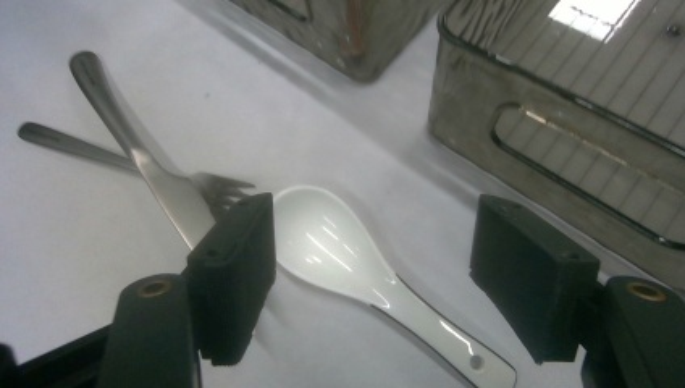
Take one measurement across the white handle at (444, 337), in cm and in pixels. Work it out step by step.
Physical size ≈ 1.3 cm
Endpoints: (436, 349), (454, 325)
Size in the image = √((454 − 436)² + (349 − 325)²) = 30 px
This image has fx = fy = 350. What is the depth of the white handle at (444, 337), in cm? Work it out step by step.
Distance from the camera = focal length × physical size / size in the image = 350 × 1.3 / 30 = 15.2 cm
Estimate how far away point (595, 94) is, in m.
0.188
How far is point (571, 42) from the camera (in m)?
0.200
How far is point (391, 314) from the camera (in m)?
0.158
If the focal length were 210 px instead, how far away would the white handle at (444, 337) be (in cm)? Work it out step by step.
Distance from the camera = focal length × physical size / size in the image = 210 × 1.3 / 30 = 9.1 cm
